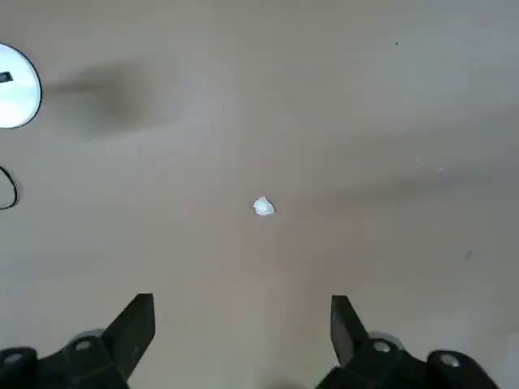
range to the small white scrap located at (x=263, y=208) from gripper tips: 42 cm
